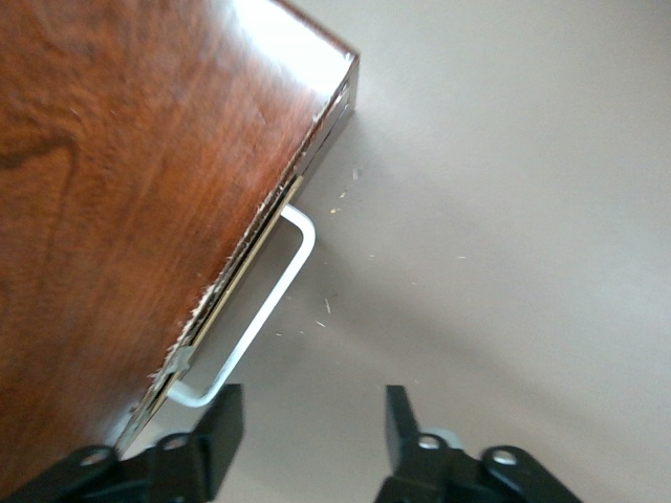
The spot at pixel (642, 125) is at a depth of 0.391 m.
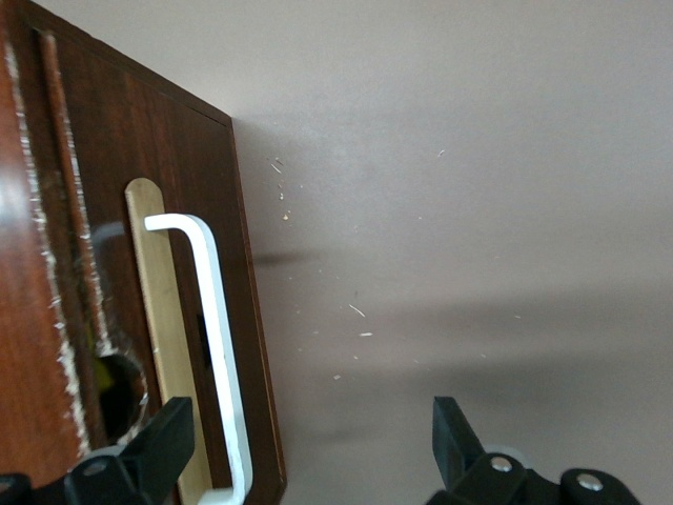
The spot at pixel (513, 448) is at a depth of 0.349 m.
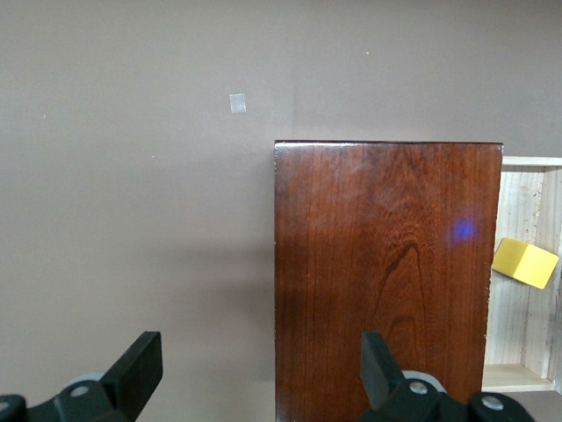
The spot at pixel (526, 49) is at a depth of 0.571 m.
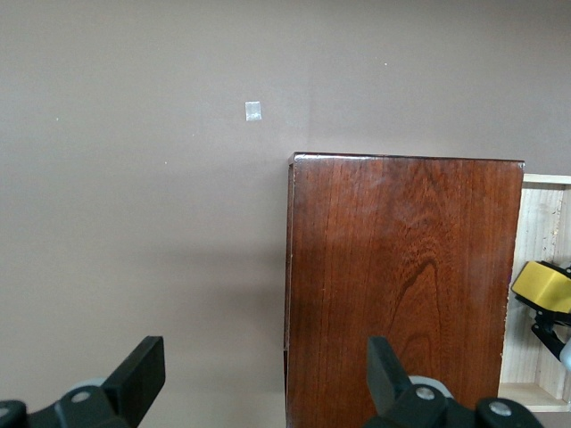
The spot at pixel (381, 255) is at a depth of 0.386 m.
